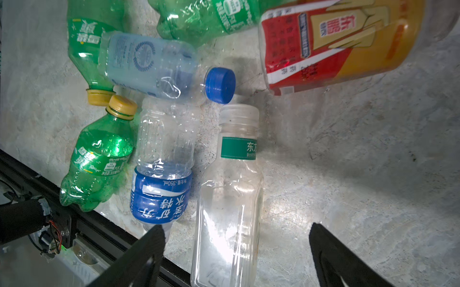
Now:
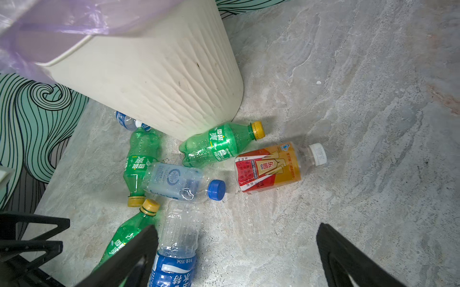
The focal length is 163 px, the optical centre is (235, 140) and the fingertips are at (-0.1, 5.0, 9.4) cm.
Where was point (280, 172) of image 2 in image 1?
[366, 43]
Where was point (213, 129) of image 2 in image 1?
out of view
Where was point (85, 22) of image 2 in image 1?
out of view
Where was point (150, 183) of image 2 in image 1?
[109, 68]
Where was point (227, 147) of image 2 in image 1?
out of view
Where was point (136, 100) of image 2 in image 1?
out of view
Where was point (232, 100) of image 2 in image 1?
out of view
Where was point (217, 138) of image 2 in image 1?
out of view
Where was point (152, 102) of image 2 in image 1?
out of view
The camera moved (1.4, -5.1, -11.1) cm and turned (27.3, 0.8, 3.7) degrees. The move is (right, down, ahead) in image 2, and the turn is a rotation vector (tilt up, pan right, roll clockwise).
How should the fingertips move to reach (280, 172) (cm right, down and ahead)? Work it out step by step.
In image 1: (366, 43)
Lens distortion: small
With the camera's turn undone = (366, 43) rotated by (-27.3, -0.8, -3.7) degrees = (340, 124)
Shift in x = 340 − 280 = 60 px
Pixels from centre = 340 − 235 = 105 px
Depth = (focal length × move right − pixels from centre × move ahead) ÷ shift = (163 × 1.4 − 105 × (-11.1)) ÷ 60 = (228.2 − (-1165.5)) ÷ 60 = 1393.7 ÷ 60 = 23.2 cm
Right of the camera ≈ 6.4 cm
Down from the camera ≈ 4.2 cm
From the fingertips = (right, down, depth) − fingertips = (6.4, 4.2, 23.2) − (-0.1, 5.0, 9.4) = (6.5, -0.8, 13.8) cm
Would the fingertips close on that exact spot? no
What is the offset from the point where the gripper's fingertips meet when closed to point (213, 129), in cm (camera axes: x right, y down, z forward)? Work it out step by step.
In image 1: out of view, so can't triangulate
Estimated depth ≈ 28.8 cm
Right of the camera ≈ -4.0 cm
Down from the camera ≈ -1.8 cm
From the fingertips = (right, down, depth) − fingertips = (-4.0, -1.8, 28.8) − (-0.1, 5.0, 9.4) = (-3.9, -6.8, 19.4) cm
Would the fingertips close on that exact spot? no
